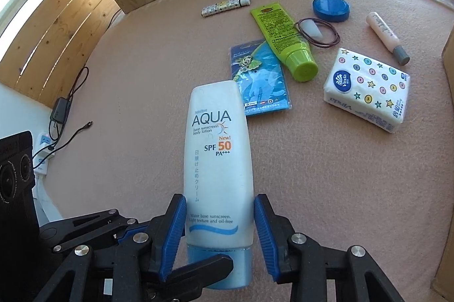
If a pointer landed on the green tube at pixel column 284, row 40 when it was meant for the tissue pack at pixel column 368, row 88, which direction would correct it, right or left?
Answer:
right
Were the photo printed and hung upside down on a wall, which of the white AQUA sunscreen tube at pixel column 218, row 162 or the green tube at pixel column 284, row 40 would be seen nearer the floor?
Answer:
the green tube
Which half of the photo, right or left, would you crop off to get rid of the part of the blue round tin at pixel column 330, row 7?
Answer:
right
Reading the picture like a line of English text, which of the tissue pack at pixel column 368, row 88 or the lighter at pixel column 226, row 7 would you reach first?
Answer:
the lighter
